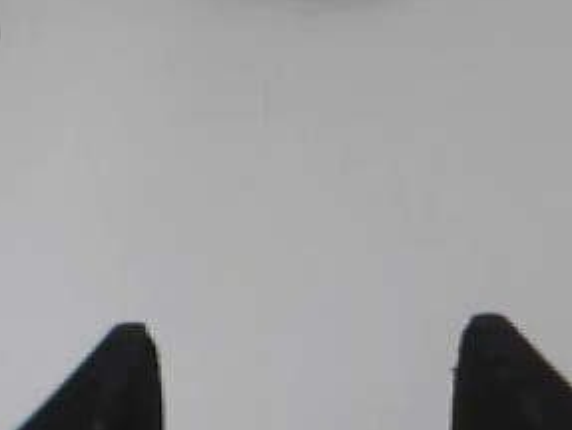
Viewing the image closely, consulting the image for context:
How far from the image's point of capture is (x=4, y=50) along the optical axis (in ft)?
1.562

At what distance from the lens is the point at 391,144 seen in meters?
0.433

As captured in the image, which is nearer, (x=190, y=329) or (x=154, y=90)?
(x=190, y=329)

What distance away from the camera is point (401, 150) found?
0.431m

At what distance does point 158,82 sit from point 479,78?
151 mm

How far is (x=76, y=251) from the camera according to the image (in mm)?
405

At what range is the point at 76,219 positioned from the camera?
1.360 ft

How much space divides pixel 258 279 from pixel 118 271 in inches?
2.23

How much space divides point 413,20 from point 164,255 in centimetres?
17.8

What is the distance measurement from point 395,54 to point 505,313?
14.8 cm

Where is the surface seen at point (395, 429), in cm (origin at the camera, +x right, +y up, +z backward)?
(4.0, -7.7, -35.4)

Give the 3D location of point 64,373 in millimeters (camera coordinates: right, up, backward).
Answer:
(-83, -59, -372)

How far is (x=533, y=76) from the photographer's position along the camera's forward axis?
45.4 cm

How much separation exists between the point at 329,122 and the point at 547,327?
0.444 ft

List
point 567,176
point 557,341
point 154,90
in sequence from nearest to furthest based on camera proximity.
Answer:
1. point 557,341
2. point 567,176
3. point 154,90

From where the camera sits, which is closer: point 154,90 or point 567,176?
point 567,176

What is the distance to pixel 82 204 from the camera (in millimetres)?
419

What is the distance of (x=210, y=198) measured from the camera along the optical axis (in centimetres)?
41.8

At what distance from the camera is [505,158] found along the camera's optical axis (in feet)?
1.397

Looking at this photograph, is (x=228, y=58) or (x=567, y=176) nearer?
(x=567, y=176)

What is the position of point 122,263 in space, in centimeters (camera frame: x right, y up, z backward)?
(-6.6, -2.0, -40.0)

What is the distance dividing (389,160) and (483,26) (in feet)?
0.322

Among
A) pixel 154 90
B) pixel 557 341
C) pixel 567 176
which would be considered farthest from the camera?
pixel 154 90
